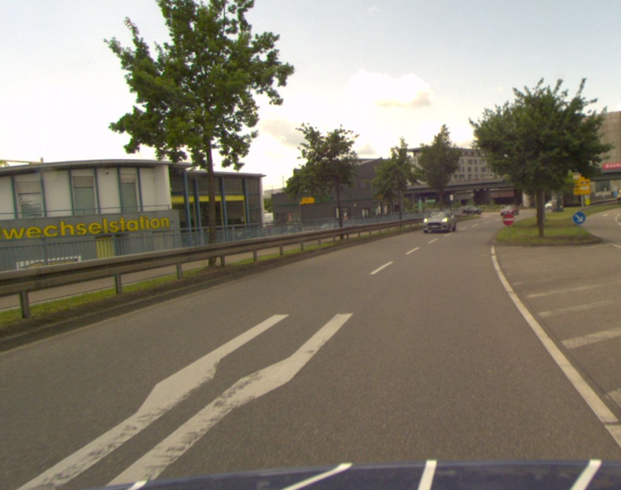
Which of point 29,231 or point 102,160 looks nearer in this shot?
point 29,231

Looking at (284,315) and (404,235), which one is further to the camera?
(404,235)

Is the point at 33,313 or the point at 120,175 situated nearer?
the point at 33,313

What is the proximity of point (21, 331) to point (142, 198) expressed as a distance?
25.2 m

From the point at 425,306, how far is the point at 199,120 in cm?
723

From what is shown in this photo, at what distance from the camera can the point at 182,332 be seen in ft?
25.8

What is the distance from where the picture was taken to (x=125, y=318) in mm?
9178

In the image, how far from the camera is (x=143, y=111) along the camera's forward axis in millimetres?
13357

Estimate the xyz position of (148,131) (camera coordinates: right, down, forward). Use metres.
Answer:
(-3.76, -2.84, 13.24)

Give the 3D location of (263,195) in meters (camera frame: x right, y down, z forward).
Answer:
(-3.67, -4.50, 46.51)

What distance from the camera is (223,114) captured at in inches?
515

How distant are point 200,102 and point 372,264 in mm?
6832

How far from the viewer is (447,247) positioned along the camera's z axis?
67.7 feet

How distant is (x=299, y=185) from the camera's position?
2418cm

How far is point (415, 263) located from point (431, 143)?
3413 cm

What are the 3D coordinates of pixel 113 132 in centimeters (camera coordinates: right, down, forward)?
(-484, -295, 1416)

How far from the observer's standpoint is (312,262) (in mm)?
17155

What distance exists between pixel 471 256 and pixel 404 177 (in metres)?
22.1

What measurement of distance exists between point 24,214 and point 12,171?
2.18 meters

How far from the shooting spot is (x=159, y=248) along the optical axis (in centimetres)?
1715

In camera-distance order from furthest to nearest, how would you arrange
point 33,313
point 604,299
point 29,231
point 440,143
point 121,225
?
1. point 440,143
2. point 121,225
3. point 29,231
4. point 33,313
5. point 604,299

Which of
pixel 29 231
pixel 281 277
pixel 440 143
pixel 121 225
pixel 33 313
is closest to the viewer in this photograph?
pixel 33 313

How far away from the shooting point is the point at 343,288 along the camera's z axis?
36.2 feet
